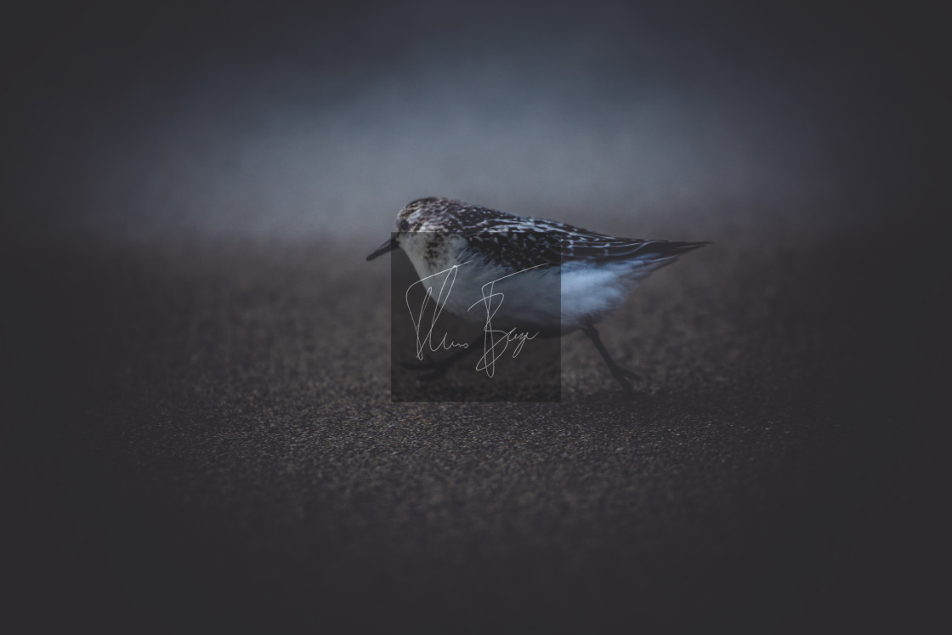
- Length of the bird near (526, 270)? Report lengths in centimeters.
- About 18.0 cm.
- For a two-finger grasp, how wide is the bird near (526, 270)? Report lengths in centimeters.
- My estimate is 6.0 cm.
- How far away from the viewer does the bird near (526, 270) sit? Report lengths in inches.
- 19.2 in, roughly.
